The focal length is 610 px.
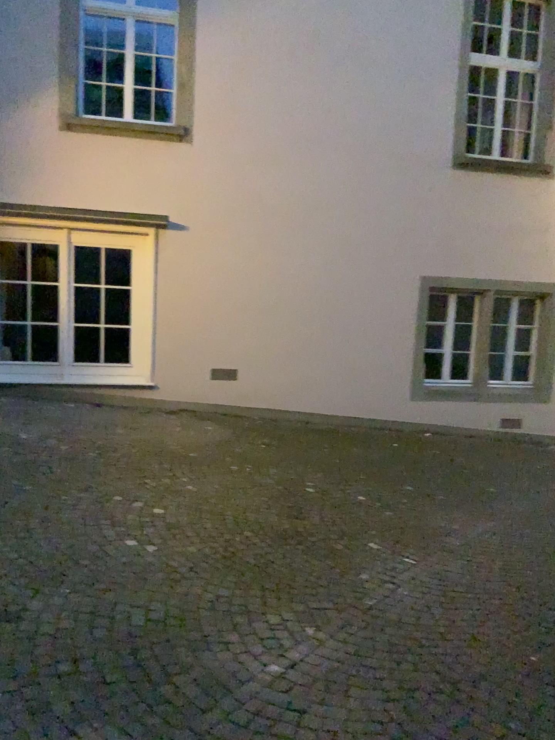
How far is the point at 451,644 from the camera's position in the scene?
2824 mm

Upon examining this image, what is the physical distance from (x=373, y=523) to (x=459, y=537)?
1.99ft

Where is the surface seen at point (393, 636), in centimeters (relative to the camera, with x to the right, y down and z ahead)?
(55, 129, 289)

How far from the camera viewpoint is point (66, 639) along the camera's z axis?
101 inches

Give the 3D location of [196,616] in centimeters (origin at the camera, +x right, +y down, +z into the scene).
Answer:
(-37, 119, 288)

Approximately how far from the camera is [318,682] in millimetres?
2488

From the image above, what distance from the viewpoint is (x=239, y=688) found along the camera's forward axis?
7.90 feet

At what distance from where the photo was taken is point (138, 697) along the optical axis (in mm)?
2291

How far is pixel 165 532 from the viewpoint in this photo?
3.75m

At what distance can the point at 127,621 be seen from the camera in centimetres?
275

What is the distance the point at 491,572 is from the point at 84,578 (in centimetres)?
236

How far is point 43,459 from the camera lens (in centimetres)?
468

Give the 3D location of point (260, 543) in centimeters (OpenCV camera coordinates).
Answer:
(-10, 113, 382)

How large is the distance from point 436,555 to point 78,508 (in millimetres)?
2315

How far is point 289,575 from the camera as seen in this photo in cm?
345
